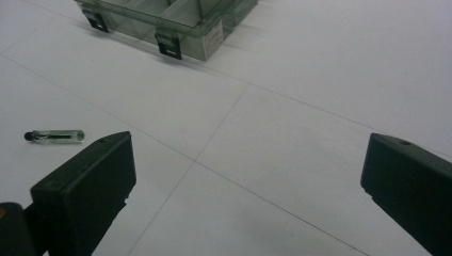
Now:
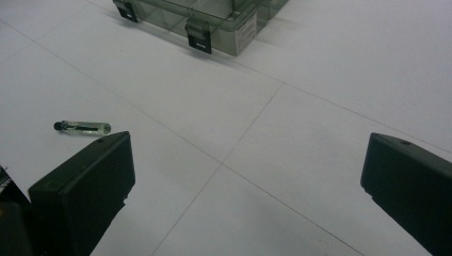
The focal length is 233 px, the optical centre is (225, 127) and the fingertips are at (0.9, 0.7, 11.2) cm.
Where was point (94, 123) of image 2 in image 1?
[66, 131]
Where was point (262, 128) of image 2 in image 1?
[232, 126]
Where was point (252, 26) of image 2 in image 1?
[218, 32]
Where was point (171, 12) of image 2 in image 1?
[140, 21]
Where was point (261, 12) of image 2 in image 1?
[226, 19]
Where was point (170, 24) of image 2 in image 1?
[140, 33]
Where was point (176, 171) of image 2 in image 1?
[150, 171]
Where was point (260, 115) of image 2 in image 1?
[229, 114]
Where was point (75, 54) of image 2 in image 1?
[44, 65]
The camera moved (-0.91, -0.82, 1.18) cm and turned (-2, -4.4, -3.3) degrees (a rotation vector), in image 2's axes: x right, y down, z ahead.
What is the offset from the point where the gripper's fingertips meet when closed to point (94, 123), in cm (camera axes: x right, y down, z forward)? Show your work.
In image 1: (66, 131)
Lens distortion: small
With the camera's turn undone = (66, 131) rotated by (2, 4.4, 3.3) degrees = (91, 115)
Parallax in y = 115 - 123 = -8 px, too small to triangulate
Depth ≈ 20.2 cm
Right of the camera ≈ -11.5 cm
Down from the camera ≈ -0.3 cm
From the fingertips = (right, down, depth) - fingertips = (-11.5, -0.3, 20.2) - (0.9, 0.7, 11.2) = (-12.4, -1.0, 9.0) cm
Is that point where the fingertips would close? no
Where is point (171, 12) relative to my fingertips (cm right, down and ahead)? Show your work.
In image 1: (140, 21)
Lens distortion: small
With the camera's turn undone = (140, 21) rotated by (2, 4.4, 3.3) degrees = (165, 9)
Parallax in x = 165 - 171 = -6 px, too small to triangulate
Depth ≈ 23.3 cm
Right of the camera ≈ -5.5 cm
Down from the camera ≈ -11.7 cm
From the fingertips = (right, down, depth) - fingertips = (-5.5, -11.7, 23.3) - (0.9, 0.7, 11.2) = (-6.4, -12.4, 12.1) cm
Is that point where the fingertips would close? no
